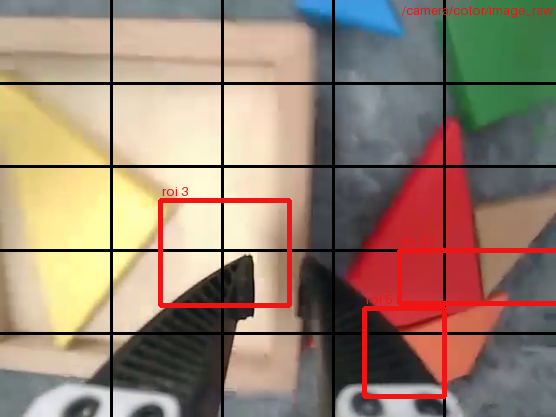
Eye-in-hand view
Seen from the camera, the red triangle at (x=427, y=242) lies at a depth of six inches.
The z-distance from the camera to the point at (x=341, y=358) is three inches.
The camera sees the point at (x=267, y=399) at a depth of seven inches.
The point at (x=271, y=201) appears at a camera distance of six inches.
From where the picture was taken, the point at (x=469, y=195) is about six inches away.
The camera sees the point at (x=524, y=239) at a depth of six inches.
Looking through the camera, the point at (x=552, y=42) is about five inches away.
